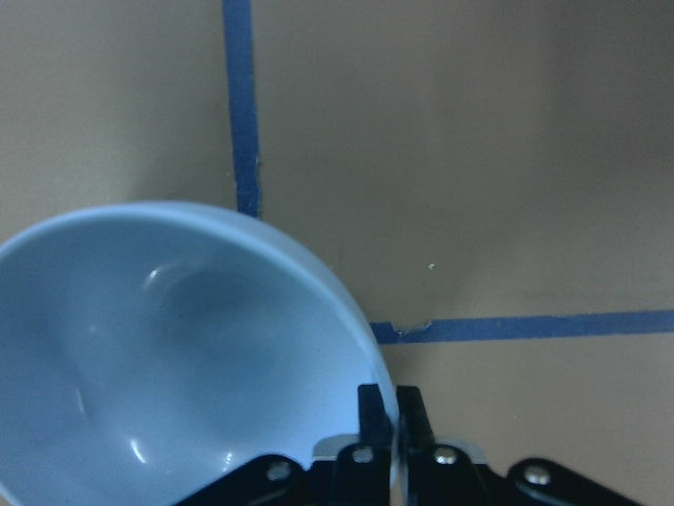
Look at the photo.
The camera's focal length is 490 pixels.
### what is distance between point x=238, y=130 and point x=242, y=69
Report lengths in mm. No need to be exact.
22 millimetres.

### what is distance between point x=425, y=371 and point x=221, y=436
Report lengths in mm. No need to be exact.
89 millimetres.

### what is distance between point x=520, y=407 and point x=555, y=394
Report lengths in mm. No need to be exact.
16 millimetres.

